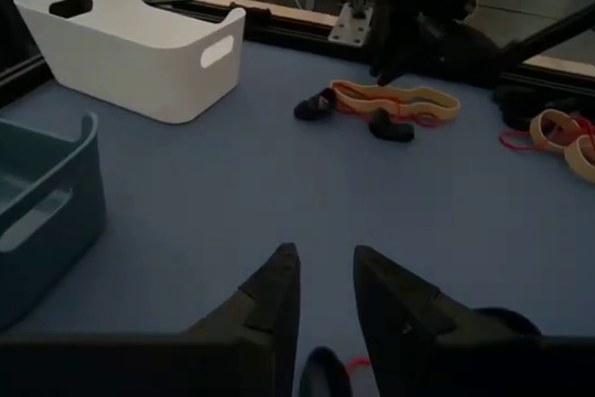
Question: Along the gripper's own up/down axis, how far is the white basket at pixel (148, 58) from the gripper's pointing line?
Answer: Up by 0.067 meters.

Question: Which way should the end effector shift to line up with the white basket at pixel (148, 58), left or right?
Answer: Left.

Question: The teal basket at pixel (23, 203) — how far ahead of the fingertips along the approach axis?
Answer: About 0.064 meters.

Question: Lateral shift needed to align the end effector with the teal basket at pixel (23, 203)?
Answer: Left by 0.143 meters.

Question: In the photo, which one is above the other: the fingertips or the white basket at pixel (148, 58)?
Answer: The white basket at pixel (148, 58).

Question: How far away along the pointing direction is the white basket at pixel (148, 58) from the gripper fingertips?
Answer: About 0.231 meters.

